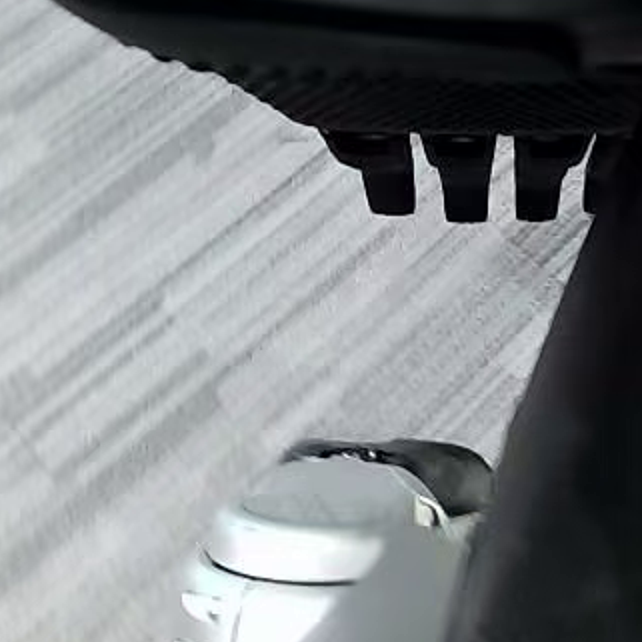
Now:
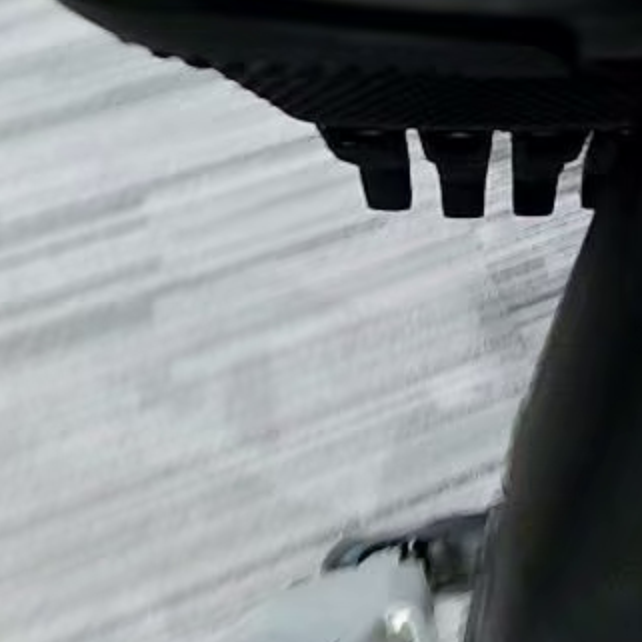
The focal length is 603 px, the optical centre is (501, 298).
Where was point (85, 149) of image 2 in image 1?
[81, 276]
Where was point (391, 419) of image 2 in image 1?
[481, 405]
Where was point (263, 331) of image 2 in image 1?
[330, 375]
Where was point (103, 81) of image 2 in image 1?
[67, 205]
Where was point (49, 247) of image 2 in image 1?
[92, 380]
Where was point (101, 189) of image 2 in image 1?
[115, 307]
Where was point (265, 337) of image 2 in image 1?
[334, 379]
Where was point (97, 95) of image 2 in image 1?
[67, 221]
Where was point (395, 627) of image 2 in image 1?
hidden
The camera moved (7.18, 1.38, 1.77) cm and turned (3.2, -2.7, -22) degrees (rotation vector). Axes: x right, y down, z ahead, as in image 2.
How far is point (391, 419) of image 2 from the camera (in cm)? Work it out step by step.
Same point in image 1: (481, 405)
Lens distortion: small
With the camera's turn undone = (481, 405) rotated by (-3.2, 2.7, 22) degrees = (463, 429)
Parallax in x = 463 - 391 = 72 px
Pixels from centre = 463 - 501 = -38 px
Depth = (focal length * move right - pixels from centre * move ahead) / parallax = (603 * 7.18 - (-38) * 1.77) / 72 = (4329.54 - (-67.26)) / 72 = 4396.8 / 72 = 61.1 cm
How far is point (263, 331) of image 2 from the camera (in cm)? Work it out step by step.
Same point in image 1: (330, 375)
Lens distortion: small
With the camera's turn undone = (330, 375) rotated by (-3.2, 2.7, 22) degrees = (336, 343)
Parallax in x = 336 - 263 = 73 px
Pixels from centre = 336 - 501 = -165 px
Depth = (focal length * move right - pixels from centre * move ahead) / parallax = (603 * 7.18 - (-165) * 1.77) / 73 = (4329.54 - (-292.05)) / 73 = 4621.59 / 73 = 63.3 cm
